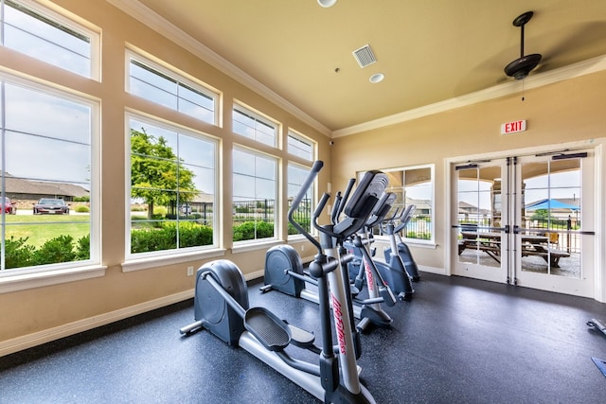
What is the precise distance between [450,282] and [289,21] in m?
4.60

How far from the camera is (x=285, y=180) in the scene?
4469 mm

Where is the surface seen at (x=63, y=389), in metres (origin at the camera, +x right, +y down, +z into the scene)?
(-1.61, 1.26, 1.45)

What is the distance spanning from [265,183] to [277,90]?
1.74m

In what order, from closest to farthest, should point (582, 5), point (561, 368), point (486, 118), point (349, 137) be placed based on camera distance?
point (561, 368), point (582, 5), point (486, 118), point (349, 137)

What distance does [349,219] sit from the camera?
4.18 ft

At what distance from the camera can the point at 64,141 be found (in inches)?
85.0

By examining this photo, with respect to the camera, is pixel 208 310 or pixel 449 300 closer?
pixel 208 310

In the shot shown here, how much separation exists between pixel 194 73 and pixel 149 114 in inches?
35.4

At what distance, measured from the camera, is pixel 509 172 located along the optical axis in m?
3.71

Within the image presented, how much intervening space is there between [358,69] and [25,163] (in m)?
4.02

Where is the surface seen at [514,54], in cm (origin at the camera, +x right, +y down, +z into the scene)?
(288, -201, 293)

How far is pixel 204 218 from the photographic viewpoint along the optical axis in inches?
128

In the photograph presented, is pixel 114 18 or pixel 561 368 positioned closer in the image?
pixel 561 368

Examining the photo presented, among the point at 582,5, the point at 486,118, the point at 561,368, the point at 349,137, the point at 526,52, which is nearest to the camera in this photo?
the point at 561,368

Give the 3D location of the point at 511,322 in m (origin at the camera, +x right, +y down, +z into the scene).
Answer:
(2.35, 1.35, 2.42)

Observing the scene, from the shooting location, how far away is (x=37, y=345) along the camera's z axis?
1.89 m

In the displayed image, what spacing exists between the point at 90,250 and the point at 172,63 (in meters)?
2.42

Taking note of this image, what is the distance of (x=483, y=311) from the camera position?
2.66m

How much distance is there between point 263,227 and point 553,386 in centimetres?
379

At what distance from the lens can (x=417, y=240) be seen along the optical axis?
4480 mm

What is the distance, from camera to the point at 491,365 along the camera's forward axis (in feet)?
5.67

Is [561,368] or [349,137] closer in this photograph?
[561,368]
